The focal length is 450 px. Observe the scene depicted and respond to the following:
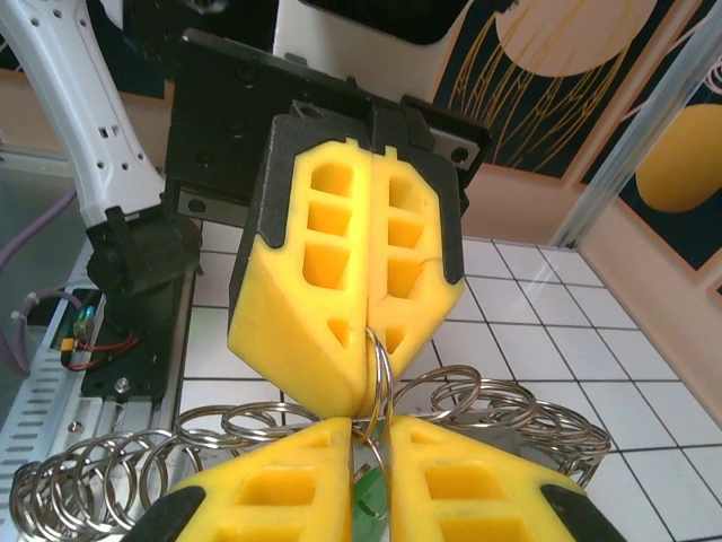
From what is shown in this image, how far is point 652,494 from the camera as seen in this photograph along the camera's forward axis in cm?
49.7

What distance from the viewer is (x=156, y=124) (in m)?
0.648

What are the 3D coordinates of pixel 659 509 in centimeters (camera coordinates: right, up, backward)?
(32.8, -25.6, -48.4)

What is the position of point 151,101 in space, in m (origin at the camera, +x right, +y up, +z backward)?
(-0.295, 0.246, -0.624)

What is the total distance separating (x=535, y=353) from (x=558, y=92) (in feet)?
1.416

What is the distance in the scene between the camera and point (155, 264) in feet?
1.261

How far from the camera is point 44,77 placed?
1.112 ft

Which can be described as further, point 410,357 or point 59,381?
point 59,381

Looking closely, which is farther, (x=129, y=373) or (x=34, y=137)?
(x=34, y=137)

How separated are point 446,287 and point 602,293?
2.625 feet

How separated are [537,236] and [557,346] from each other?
352 mm

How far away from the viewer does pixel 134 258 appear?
1.216ft

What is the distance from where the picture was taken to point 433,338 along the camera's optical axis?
1.931ft

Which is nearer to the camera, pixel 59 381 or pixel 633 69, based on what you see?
pixel 59 381

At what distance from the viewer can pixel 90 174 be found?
35.7cm

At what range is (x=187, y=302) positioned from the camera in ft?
1.690

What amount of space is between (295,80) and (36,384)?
42.0 cm

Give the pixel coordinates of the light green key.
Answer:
[367, 506]
